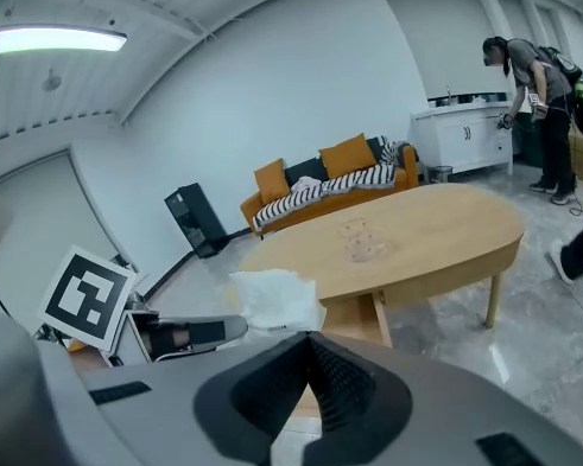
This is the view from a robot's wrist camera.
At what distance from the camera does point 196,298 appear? 1.65 m
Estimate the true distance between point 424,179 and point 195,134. 3.00 m
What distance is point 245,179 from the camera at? 2.33 m
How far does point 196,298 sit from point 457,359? 2.00 m
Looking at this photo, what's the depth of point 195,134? 2.16 m
